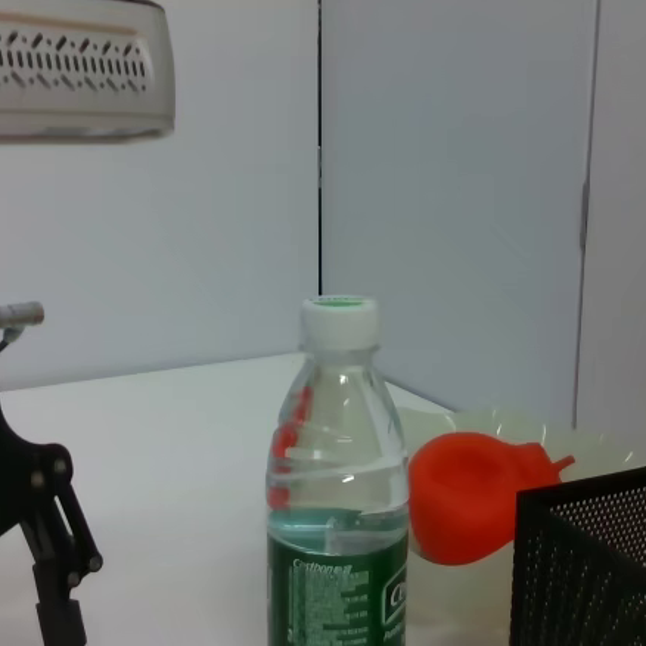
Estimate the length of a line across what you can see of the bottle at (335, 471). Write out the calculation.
Physical size ~ 5.7 cm
Edges: (267, 471), (406, 471)
Apparent size = 406 - 267 = 139 px
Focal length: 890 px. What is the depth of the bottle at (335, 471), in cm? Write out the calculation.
Depth = focal length * physical size / apparent size = 890 * 5.7 / 139 = 36.5 cm
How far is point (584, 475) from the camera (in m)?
0.549
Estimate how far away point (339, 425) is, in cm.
35.4
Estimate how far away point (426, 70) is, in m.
0.786
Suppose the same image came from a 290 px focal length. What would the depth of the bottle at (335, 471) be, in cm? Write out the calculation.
Depth = focal length * physical size / apparent size = 290 * 5.7 / 139 = 11.9 cm
